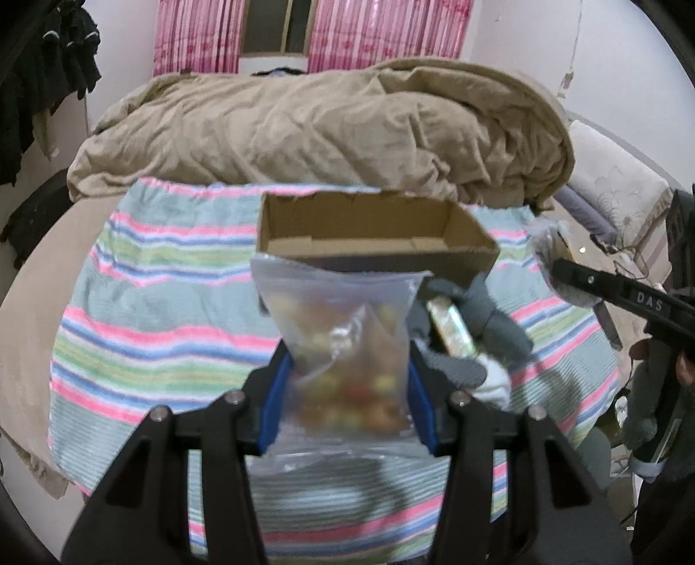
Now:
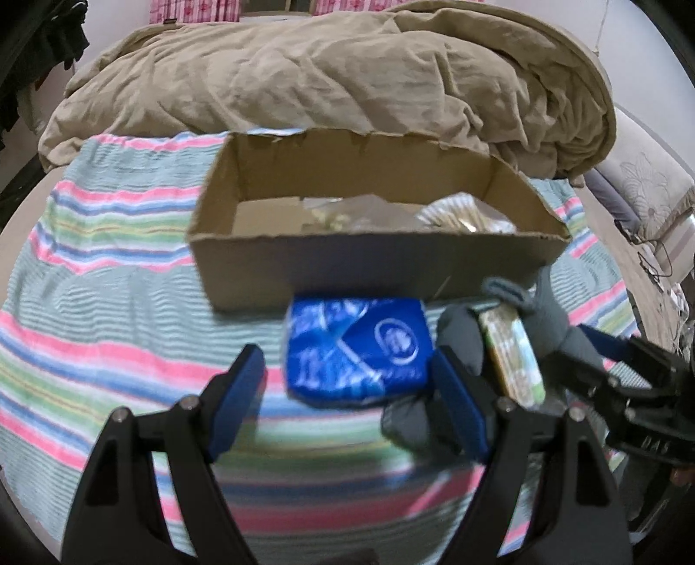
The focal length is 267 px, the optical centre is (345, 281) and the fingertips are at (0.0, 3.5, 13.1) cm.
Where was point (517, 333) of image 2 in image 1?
[452, 313]
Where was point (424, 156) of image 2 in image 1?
[395, 204]
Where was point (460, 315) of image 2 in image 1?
[415, 304]
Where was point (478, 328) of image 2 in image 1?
[425, 311]
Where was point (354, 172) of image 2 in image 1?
[347, 218]
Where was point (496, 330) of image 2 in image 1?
[437, 312]
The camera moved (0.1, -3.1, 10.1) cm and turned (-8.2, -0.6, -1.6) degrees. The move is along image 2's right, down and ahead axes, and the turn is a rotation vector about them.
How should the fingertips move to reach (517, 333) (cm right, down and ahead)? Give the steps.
Same point in image 1: (452, 313)
Lens distortion: too large to triangulate
Depth by eye ≈ 12.3 cm
Right of the camera ≈ 9.5 cm
Down from the camera ≈ 2.8 cm
From the fingertips = (right, down, depth) - fingertips = (9.5, 2.8, 12.3) - (0.0, 3.5, 13.1) = (9.5, -0.7, -0.8) cm
Is that point where the fingertips would close? no
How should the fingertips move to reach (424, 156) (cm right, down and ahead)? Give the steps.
Same point in image 1: (395, 204)
Lens distortion: too large to triangulate
Depth by eye ≈ 21.0 cm
Right of the camera ≈ 6.9 cm
Down from the camera ≈ -11.0 cm
From the fingertips = (right, down, depth) - fingertips = (6.9, -11.0, 21.0) - (0.0, 3.5, 13.1) = (6.9, -14.5, 7.9) cm
Is that point where the fingertips would close? no
